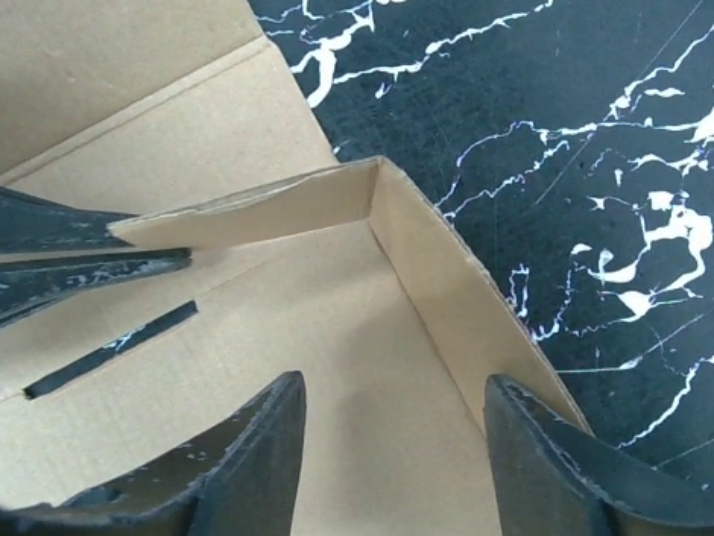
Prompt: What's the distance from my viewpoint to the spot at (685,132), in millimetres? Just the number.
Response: 187

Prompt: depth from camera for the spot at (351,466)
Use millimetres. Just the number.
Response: 178

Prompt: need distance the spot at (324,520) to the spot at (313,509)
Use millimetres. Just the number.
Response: 5

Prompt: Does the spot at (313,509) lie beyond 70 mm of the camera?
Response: yes

